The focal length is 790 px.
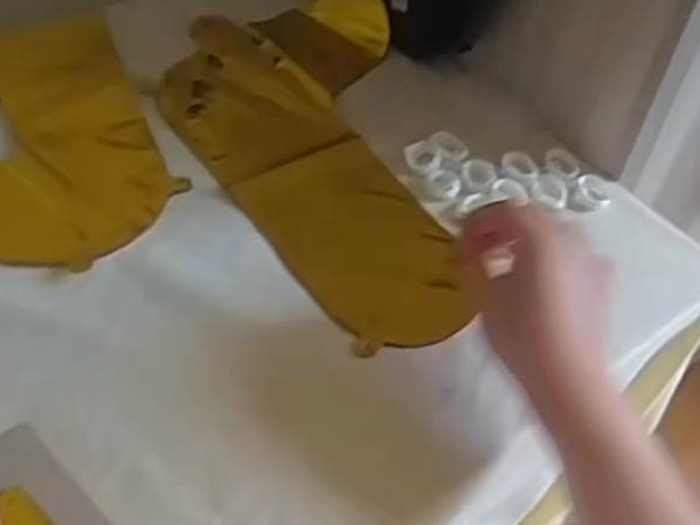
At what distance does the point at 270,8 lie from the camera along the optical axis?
799 mm

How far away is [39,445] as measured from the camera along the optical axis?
1.462ft

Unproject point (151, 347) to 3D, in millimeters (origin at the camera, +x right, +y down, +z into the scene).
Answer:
(-126, 56, 499)

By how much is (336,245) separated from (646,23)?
0.28 meters

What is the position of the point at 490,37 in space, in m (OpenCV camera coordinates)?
(0.120, -0.187, 0.701)

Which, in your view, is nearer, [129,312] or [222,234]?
[129,312]

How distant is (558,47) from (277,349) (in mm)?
344

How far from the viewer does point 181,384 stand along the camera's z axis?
48.0 centimetres

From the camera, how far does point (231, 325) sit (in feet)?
1.69

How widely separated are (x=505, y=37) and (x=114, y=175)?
0.34m

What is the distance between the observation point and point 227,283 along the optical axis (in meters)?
0.54

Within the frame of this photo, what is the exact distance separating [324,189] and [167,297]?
18.2 centimetres

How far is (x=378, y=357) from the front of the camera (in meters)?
0.51

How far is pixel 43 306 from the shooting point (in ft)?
1.70

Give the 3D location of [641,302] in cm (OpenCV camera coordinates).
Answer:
(23.1, 3.4, 61.9)

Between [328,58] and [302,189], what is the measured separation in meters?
0.15

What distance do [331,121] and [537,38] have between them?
0.590ft

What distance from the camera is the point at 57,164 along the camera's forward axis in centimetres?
62.1

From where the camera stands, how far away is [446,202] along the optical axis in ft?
2.06
